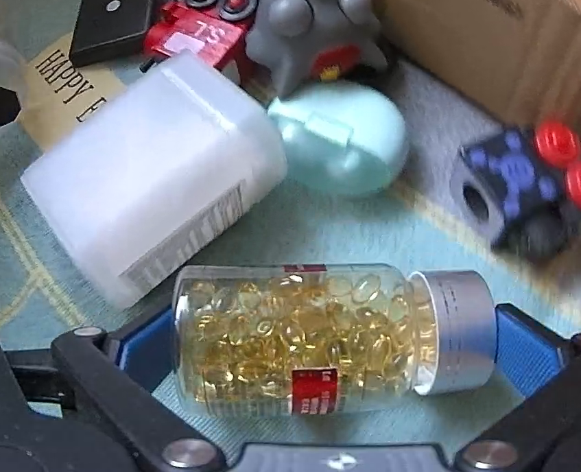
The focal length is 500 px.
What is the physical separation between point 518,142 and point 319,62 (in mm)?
84

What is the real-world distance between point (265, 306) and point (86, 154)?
9.3 centimetres

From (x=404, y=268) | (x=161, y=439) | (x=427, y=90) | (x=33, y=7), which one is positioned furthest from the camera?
(x=33, y=7)

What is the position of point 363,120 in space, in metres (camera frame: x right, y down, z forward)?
(0.028, -0.044, 0.192)

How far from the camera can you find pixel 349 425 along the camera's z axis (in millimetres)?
164

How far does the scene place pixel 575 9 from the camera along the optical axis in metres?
0.141

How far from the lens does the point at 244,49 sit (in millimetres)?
213

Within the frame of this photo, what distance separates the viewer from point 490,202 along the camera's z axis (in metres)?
0.172

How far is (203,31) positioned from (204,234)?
3.71 inches

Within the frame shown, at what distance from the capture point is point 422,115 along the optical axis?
218 mm

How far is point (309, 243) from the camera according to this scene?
0.194m

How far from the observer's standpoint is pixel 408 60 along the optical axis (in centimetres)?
23.2

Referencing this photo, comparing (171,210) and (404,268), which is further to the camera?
(404,268)

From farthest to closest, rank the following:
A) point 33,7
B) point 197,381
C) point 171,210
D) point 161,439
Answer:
point 33,7
point 171,210
point 197,381
point 161,439

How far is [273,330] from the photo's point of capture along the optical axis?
12.0 cm

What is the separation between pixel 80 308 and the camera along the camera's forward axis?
0.603ft

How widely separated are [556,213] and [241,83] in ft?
0.475

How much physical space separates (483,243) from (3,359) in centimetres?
17.0

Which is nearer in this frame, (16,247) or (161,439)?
(161,439)

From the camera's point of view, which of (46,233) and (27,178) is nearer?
(27,178)

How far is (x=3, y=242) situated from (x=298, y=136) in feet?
0.444

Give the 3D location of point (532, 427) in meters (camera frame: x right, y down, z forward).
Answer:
(0.033, 0.027, 0.061)

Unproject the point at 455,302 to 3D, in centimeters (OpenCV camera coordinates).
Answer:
(4.0, 1.7, 12.1)
